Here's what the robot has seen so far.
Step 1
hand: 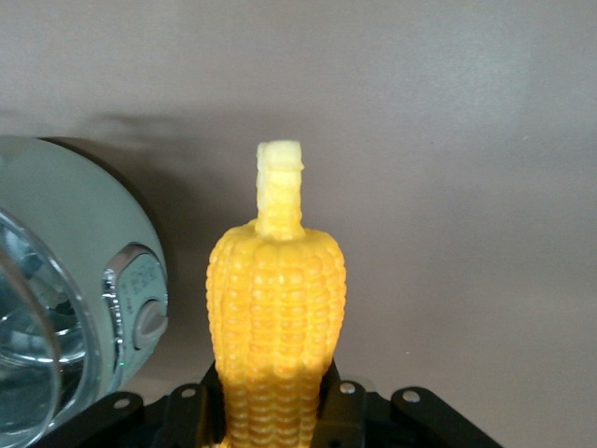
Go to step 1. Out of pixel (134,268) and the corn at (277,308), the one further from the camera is pixel (134,268).
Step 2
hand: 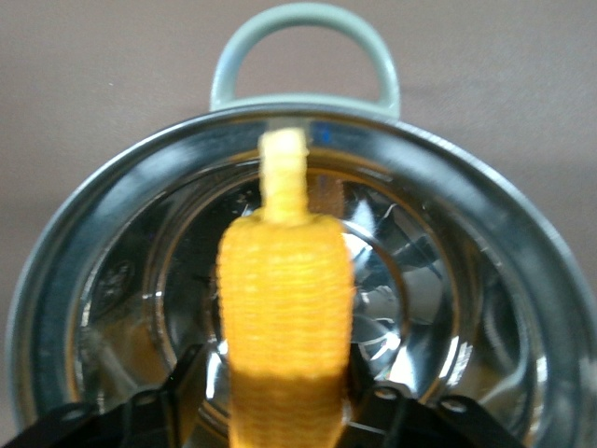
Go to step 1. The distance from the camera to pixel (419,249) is 0.34m.
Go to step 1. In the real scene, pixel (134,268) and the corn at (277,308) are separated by 0.22m, point to point.
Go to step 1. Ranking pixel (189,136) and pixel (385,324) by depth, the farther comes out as pixel (385,324).
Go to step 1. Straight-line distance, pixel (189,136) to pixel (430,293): 0.27m.
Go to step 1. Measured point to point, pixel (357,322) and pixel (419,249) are 0.10m apart.
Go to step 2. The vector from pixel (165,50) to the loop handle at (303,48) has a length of 0.10m.
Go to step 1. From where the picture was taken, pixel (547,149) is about 0.31m away.
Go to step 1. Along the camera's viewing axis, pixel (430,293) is 0.36m out.
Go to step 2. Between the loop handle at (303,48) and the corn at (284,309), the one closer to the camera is the corn.
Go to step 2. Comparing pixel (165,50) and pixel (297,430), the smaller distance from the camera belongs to pixel (297,430).
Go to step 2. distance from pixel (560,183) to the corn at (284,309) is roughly 0.22m
